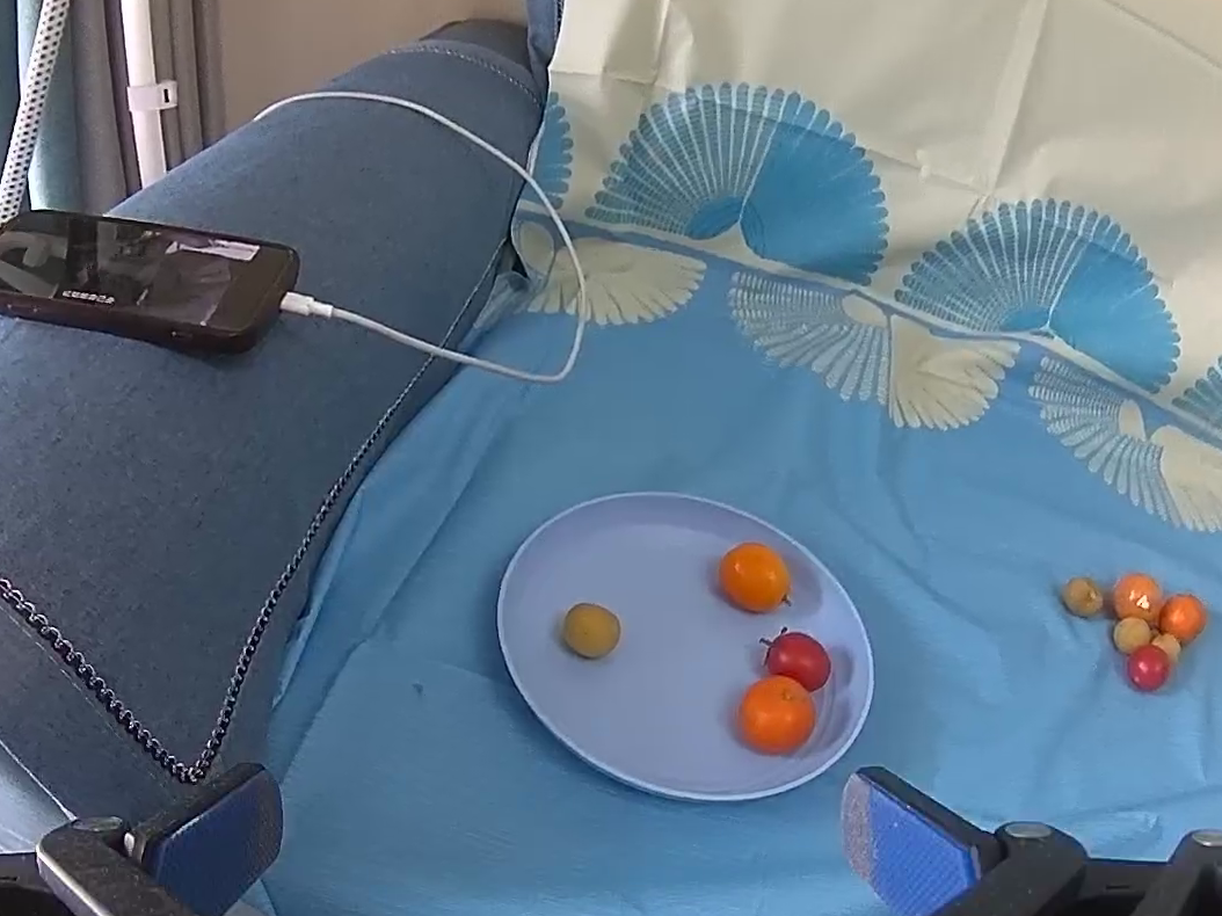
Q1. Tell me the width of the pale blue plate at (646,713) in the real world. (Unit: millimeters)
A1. 192 mm

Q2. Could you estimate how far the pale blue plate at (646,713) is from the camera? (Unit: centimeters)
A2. 40.5 cm

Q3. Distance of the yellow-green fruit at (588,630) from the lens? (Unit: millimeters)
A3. 414 mm

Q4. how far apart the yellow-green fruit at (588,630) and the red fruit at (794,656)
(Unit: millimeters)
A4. 104 mm

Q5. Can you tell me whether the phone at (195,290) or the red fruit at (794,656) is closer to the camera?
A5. The phone

